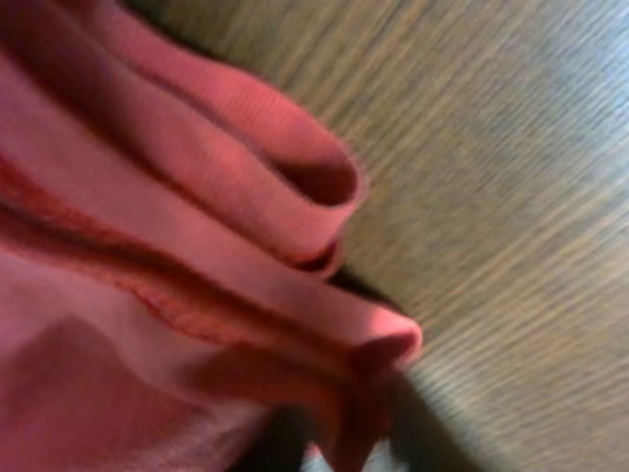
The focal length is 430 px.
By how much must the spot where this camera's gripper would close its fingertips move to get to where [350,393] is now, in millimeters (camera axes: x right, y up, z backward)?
(0, -1, -2)

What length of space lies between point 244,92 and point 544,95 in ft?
0.15

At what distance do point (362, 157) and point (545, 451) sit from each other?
8.9cm

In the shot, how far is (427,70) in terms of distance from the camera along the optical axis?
0.06 m

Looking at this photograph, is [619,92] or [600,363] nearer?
[619,92]

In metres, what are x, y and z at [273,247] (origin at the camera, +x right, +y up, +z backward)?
(-0.007, -0.002, -0.077)

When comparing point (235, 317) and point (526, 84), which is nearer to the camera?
point (526, 84)

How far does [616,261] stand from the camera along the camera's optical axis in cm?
7.1

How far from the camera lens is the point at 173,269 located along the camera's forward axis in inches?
3.24

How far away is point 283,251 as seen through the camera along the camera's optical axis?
77 millimetres

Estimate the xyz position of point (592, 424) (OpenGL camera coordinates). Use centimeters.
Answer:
(6.5, -4.4, -9.4)

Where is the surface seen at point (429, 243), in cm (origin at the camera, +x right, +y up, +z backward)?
(2.1, -0.1, -7.8)

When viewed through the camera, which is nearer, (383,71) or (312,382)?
(383,71)

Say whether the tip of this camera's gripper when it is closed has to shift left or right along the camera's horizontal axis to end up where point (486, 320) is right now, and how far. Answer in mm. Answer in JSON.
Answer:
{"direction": "right", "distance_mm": 27}

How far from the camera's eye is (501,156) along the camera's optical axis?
0.218 ft

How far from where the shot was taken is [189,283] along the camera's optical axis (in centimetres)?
8.3

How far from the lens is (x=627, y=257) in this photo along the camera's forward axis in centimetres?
7.1

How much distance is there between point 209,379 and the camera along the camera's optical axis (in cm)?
9.6

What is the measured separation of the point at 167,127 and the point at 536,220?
0.210ft

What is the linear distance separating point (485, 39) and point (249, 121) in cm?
3.8

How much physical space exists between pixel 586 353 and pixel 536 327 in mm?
13

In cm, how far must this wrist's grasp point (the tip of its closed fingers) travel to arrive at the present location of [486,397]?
3.2

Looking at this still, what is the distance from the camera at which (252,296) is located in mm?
84

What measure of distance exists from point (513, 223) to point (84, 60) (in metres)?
0.07
